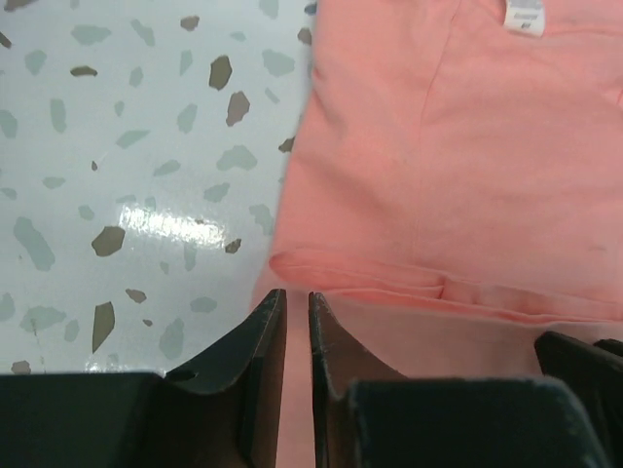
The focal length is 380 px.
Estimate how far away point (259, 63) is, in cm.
21.8
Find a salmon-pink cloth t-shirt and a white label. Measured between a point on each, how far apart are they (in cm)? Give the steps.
Salmon-pink cloth t-shirt: pixel (451, 210), depth ≈ 21.0 cm
White label: pixel (524, 19), depth ≈ 23.2 cm
Offset across the image ≈ 13.1 cm
Depth offset = 23.2 - 21.0 = 2.2 cm
Distance = √(offset across the image² + depth offset²) = √(13.1² + 2.2²) = 13.3 cm
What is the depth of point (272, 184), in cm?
21.3
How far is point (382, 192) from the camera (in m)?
0.20
